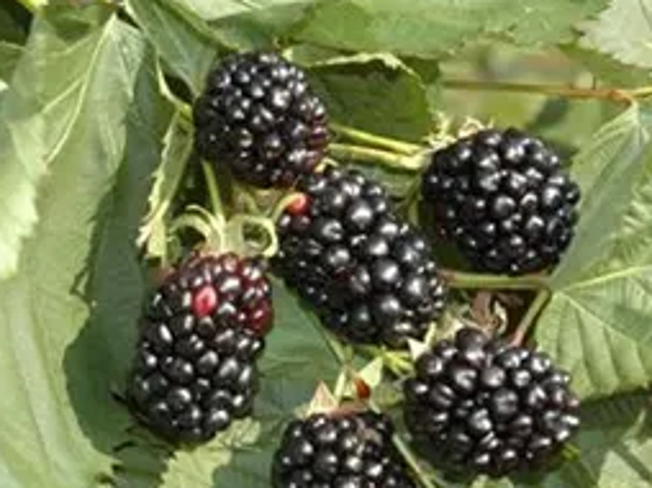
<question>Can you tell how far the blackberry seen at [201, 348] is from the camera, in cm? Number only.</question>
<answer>46.9</answer>
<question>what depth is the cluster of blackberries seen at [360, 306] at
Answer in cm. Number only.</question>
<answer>47.8</answer>
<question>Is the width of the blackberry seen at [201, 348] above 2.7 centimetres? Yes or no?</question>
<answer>No.</answer>
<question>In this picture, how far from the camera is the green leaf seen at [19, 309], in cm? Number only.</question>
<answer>47.7</answer>
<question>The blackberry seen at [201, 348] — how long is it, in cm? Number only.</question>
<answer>2.7</answer>
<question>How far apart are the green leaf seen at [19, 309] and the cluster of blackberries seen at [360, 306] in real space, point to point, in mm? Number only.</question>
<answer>49</answer>
